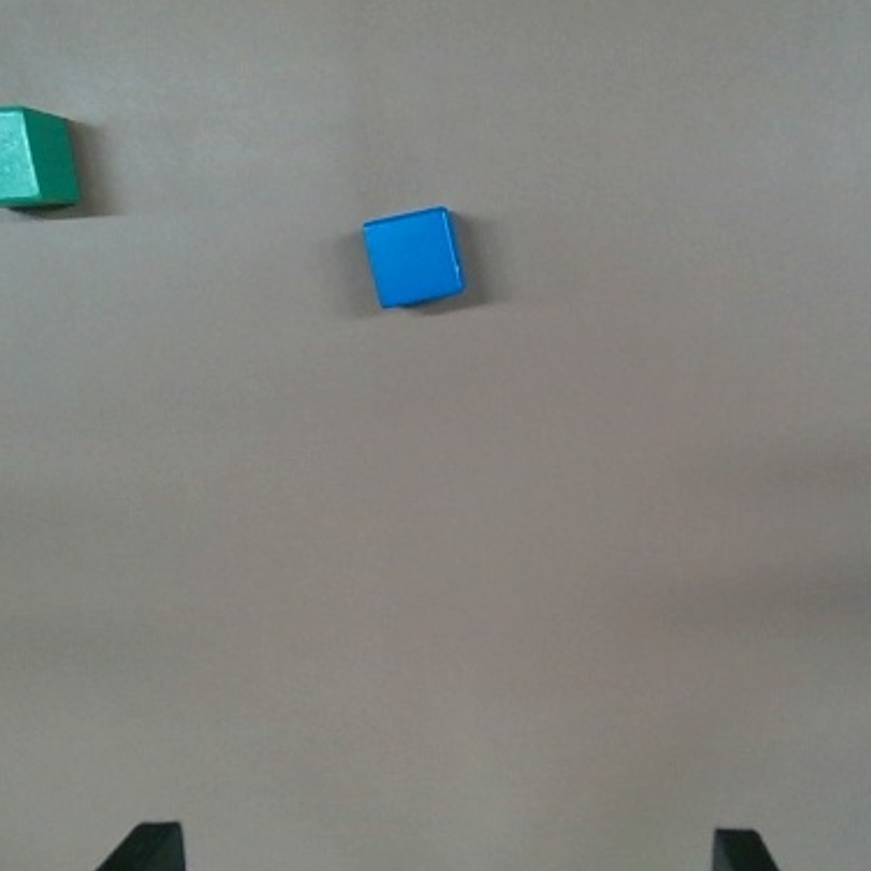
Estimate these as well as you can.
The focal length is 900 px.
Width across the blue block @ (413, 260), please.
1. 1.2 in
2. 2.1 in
2.
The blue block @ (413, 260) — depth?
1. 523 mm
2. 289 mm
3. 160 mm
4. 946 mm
1.
